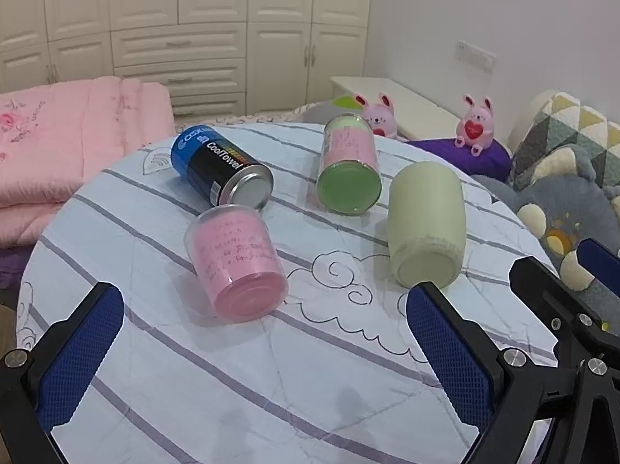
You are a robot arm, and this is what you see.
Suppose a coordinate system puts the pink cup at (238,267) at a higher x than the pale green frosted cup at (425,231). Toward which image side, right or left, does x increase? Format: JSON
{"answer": "left"}
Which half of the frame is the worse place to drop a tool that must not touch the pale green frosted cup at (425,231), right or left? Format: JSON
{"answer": "right"}
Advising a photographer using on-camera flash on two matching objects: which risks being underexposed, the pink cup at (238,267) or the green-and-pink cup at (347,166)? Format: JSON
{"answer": "the green-and-pink cup"}
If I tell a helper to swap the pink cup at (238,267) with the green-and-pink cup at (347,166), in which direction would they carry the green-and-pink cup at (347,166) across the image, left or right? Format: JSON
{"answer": "left"}
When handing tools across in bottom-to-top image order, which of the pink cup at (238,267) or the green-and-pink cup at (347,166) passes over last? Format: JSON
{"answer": "the green-and-pink cup"}
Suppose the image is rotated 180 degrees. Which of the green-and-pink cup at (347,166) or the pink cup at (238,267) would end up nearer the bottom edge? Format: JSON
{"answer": "the green-and-pink cup"}
